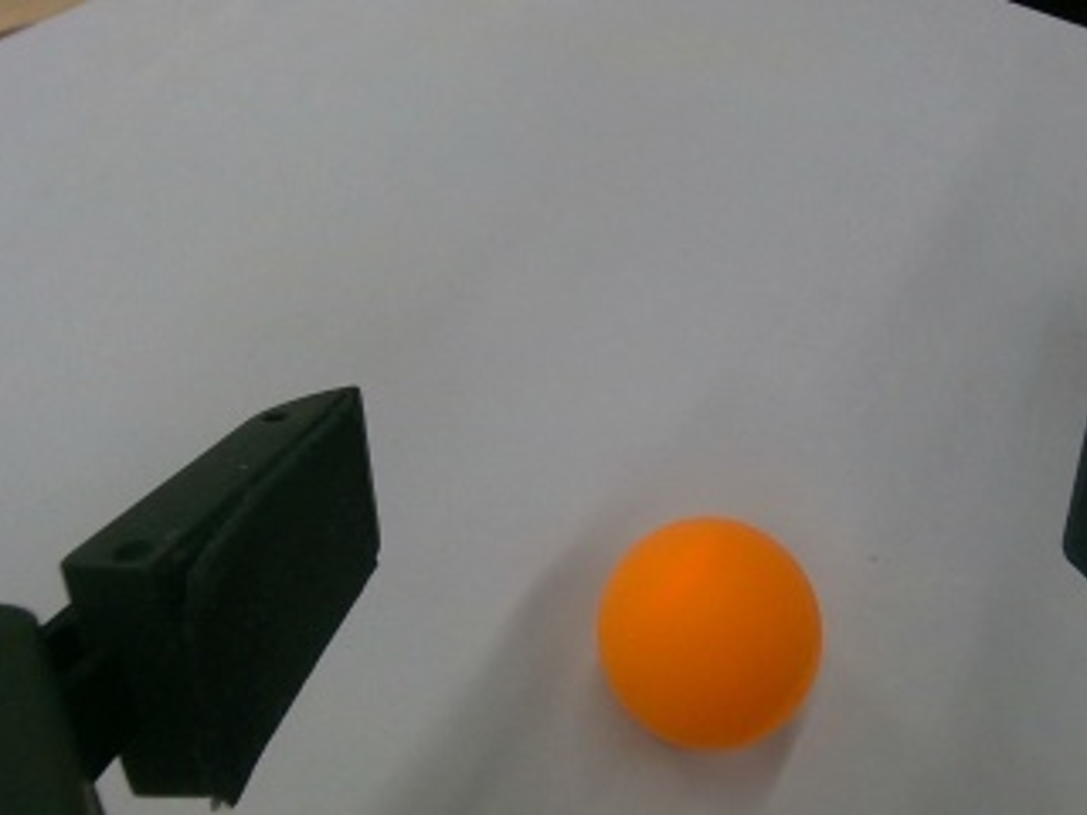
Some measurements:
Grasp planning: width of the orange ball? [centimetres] approx. 3.8 centimetres
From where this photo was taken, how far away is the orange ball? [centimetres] approx. 11.9 centimetres
